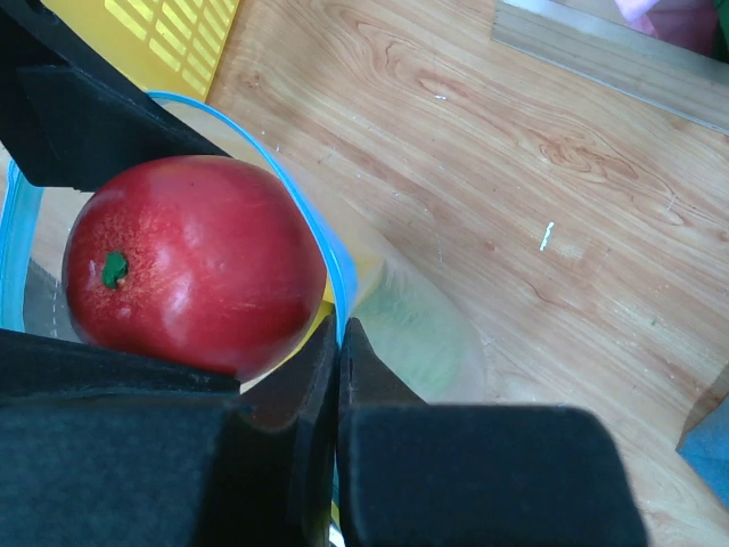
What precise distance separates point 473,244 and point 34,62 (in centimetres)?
31.9

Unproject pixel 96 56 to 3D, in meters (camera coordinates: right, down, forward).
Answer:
(-0.082, -0.066, 0.135)

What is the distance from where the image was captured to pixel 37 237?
1.462 feet

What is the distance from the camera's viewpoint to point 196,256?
0.12 m

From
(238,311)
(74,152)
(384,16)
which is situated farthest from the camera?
(384,16)

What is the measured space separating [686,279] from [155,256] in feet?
1.28

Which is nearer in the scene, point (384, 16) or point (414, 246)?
point (414, 246)

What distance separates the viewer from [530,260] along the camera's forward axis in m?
0.37

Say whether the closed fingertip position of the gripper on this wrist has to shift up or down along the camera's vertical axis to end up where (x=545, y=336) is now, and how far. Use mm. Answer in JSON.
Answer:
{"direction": "down", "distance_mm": 35}

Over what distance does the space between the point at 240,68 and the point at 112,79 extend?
0.33m

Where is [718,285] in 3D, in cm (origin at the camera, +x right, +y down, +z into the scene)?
(28.2, 1.2, 34.6)

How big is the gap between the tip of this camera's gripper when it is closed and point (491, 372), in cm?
25.2

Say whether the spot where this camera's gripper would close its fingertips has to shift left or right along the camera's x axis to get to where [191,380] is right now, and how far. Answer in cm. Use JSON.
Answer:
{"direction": "left", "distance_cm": 3.8}

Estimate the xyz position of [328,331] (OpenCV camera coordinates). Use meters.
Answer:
(-0.009, 0.017, 0.126)

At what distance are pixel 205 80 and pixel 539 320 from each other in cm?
36.6

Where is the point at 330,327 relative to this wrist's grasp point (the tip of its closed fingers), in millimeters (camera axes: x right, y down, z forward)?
(-2, -3, -19)

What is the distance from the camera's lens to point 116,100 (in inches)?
5.30

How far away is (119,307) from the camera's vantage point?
11.6cm

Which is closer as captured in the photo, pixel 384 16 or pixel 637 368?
pixel 637 368

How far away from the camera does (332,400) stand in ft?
0.26

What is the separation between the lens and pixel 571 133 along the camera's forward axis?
377 mm

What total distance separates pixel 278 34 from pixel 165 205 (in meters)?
0.38

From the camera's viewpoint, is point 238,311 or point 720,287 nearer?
point 238,311

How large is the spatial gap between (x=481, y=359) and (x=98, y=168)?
30.5 cm

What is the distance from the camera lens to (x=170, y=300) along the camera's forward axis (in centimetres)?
11.5

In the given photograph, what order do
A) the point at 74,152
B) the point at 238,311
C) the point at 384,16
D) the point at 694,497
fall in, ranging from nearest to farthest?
the point at 238,311
the point at 74,152
the point at 694,497
the point at 384,16

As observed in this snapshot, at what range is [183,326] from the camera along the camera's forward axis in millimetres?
116
